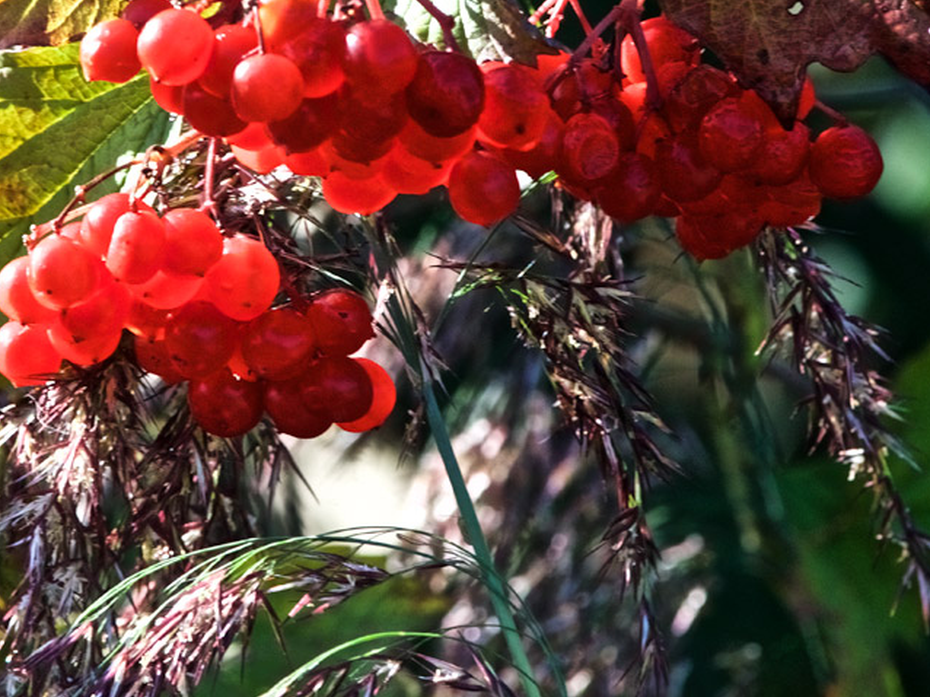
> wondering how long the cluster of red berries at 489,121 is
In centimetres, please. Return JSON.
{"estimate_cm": 9.1}
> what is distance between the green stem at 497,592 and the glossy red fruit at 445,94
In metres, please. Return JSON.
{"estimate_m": 0.064}
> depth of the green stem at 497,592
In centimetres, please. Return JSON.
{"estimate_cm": 26.5}
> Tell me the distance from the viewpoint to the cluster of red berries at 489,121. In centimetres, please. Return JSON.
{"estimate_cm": 25.1}
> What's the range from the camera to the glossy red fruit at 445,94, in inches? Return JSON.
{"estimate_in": 9.4}
